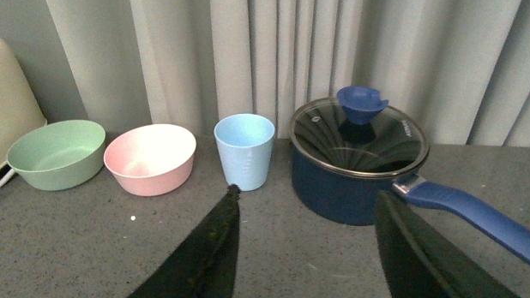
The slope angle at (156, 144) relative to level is 46°.
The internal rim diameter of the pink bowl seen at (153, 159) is 127 millimeters.
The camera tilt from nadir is 55°.
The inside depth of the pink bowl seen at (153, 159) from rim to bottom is 43 millimeters.
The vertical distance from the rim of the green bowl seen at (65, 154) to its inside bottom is 44 millimeters.
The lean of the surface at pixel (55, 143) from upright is 24°.
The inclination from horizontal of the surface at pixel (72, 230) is 0°.
